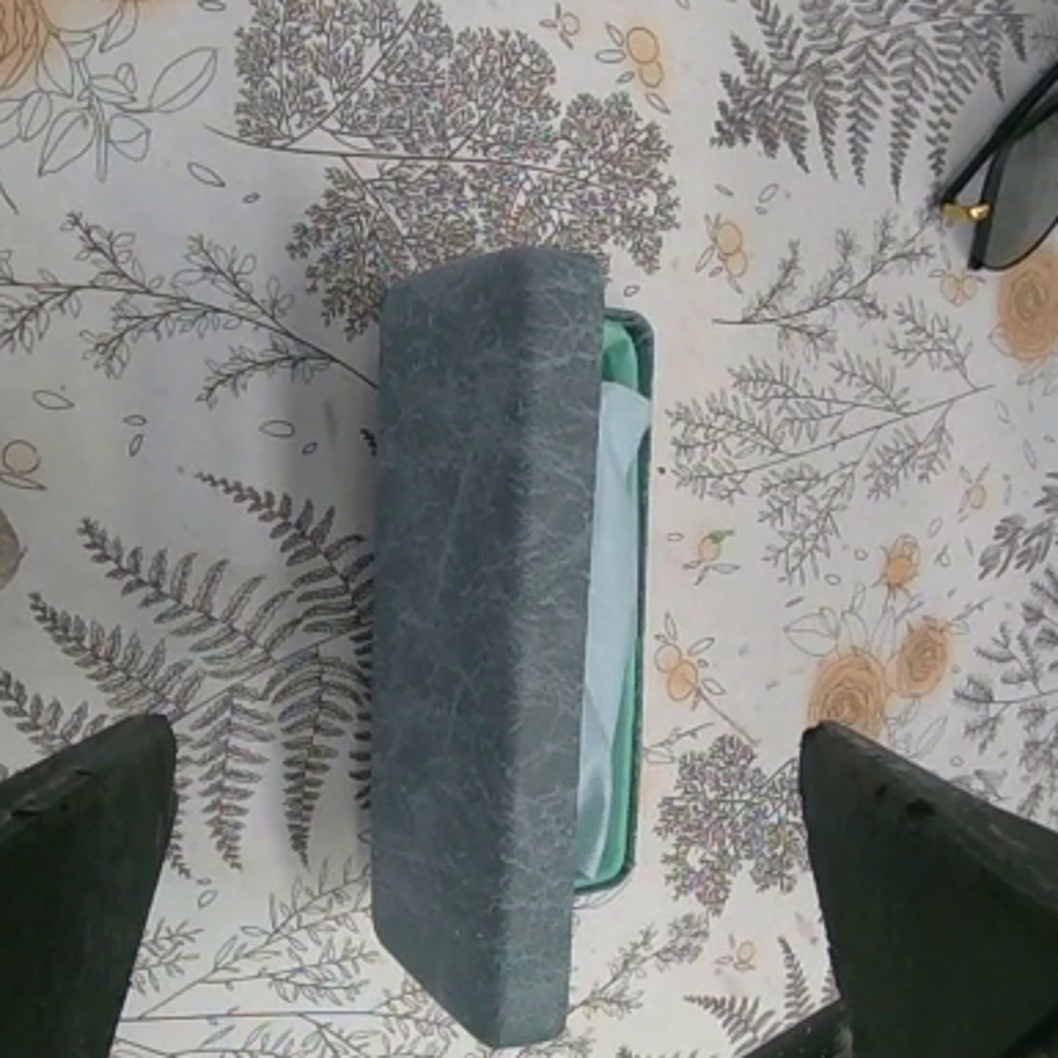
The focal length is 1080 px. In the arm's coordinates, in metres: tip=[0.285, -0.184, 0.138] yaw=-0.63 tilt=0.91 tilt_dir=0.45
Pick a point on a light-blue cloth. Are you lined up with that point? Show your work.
Light-blue cloth: at (614, 586)
Going straight down, the gripper lands at: (211, 639)
Offset right in the picture ≈ 0.101 m
Offset up in the picture ≈ 0.011 m
Picture right, in the arm's axes = (cos(yaw), sin(yaw)) = (cos(-0.63), sin(-0.63)) = (0.808, -0.589)
Picture up, in the arm's axes = (-sin(yaw), cos(yaw)) = (0.589, 0.808)
Move = offset right × picture right + offset up × picture up = 0.101 × (0.808, -0.589) + 0.011 × (0.589, 0.808) = (0.088, -0.051) m
Target = tip + move = (0.285, -0.184) + (0.088, -0.051) = (0.373, -0.235) m
Distance to move = √(0.088² + (-0.051)²) = 0.102 m
Lined up (within 0.02 m)? 0.102 ≥ 0.02, so no
